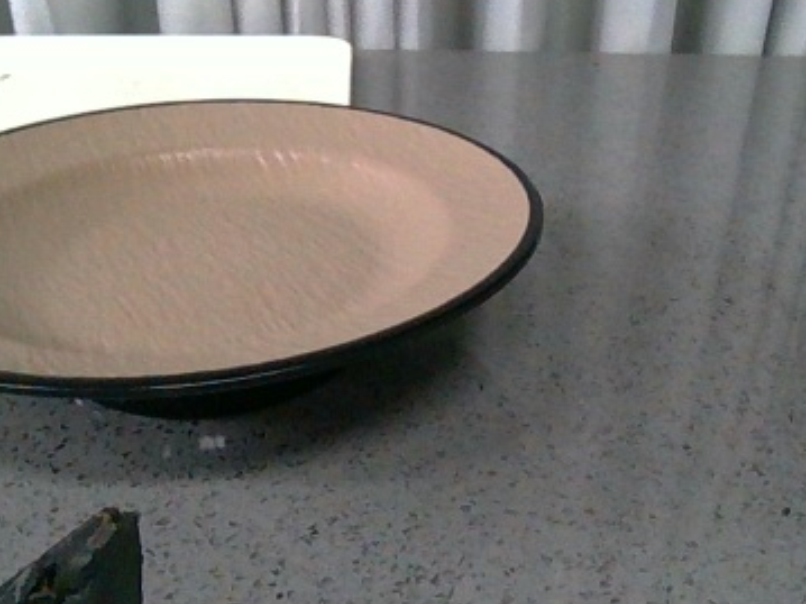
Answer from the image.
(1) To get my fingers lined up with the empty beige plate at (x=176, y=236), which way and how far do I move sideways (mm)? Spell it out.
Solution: Left by ninety-six millimetres
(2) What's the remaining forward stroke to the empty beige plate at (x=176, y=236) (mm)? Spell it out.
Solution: Two hundred twenty-eight millimetres
